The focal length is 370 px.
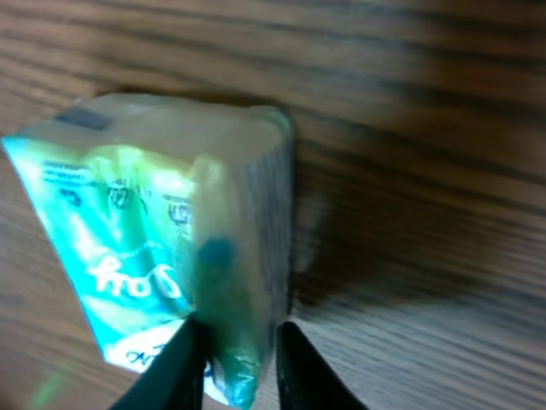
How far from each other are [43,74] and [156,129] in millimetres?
47

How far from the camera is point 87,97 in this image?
87 mm

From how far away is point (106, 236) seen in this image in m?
0.07

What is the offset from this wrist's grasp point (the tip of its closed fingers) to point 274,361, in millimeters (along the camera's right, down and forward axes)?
(8, 15, 22)

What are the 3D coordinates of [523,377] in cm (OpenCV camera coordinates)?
(5.6, 3.8, 8.6)

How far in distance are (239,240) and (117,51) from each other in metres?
0.05

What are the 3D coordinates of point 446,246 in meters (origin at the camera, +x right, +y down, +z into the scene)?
(0.034, 0.008, 0.076)

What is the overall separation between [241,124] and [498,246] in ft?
0.17

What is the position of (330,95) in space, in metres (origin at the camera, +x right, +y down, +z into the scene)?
(0.010, -0.020, 0.068)

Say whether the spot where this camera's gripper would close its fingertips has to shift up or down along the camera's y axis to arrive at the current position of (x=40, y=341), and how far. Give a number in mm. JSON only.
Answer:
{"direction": "down", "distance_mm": 37}

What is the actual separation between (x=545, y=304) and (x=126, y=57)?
9.9 centimetres

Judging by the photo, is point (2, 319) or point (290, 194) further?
point (2, 319)

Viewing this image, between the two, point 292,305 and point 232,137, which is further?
point 292,305

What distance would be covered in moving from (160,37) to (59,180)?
0.04 metres

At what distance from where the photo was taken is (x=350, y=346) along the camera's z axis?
0.331 feet

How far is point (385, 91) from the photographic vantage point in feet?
0.21

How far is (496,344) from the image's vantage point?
3.31 inches

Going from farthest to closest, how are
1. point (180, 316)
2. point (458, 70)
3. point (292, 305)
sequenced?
1. point (292, 305)
2. point (180, 316)
3. point (458, 70)

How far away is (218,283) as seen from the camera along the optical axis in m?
0.07

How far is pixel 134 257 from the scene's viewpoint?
71mm

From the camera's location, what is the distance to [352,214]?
7.9 centimetres

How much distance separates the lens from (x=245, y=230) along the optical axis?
64 mm

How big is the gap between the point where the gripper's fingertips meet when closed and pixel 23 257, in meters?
0.11

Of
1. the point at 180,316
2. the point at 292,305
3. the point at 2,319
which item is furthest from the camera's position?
the point at 2,319

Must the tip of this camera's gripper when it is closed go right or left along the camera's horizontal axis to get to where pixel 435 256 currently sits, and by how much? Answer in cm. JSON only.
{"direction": "right", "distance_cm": 4.0}

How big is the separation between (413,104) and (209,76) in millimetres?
39

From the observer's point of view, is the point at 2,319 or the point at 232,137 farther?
the point at 2,319
